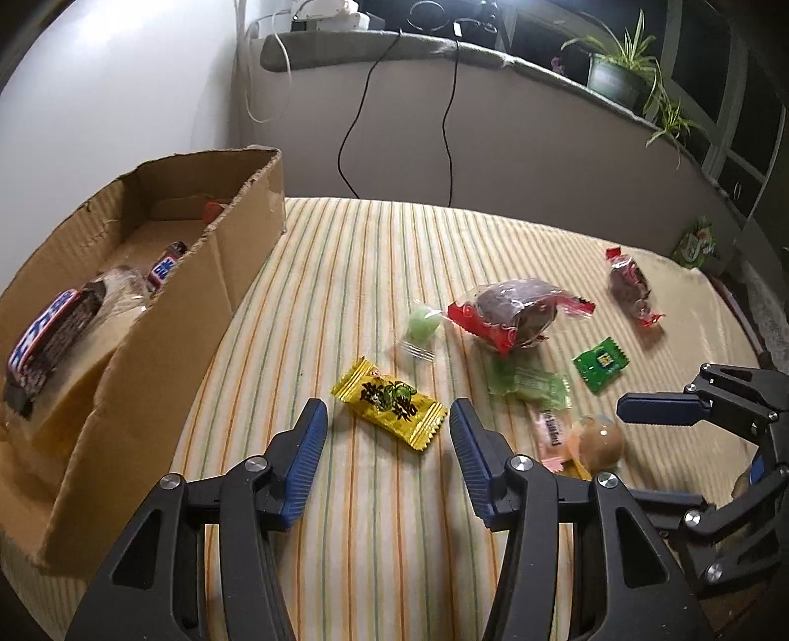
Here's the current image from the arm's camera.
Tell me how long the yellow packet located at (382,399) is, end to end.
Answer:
1.8 inches
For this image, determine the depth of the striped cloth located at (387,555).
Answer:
3.6 inches
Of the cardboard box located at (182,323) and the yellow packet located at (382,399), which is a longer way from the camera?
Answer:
the yellow packet
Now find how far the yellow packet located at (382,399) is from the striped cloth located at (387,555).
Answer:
2.6 inches
